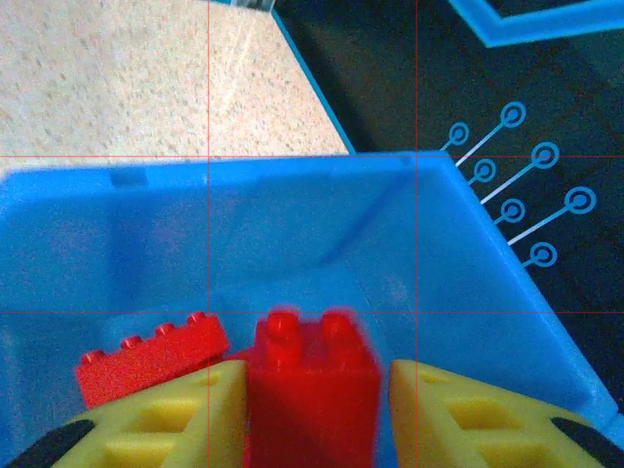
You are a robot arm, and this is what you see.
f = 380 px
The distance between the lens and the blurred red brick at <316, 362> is 3.5 in.
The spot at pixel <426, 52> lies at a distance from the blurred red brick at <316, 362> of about 11.9 in.
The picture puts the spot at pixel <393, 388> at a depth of 3.5 in.
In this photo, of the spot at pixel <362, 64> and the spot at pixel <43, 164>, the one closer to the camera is the spot at pixel <43, 164>.
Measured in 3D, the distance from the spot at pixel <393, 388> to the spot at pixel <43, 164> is 9.6 in.
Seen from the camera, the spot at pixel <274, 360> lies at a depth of 3.5 in.
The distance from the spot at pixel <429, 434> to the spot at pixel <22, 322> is 7.0 in.
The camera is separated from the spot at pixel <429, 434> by 2.5 in.
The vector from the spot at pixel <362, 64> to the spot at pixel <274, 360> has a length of 13.8 in.
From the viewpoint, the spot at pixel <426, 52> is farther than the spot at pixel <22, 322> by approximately 5.8 in.
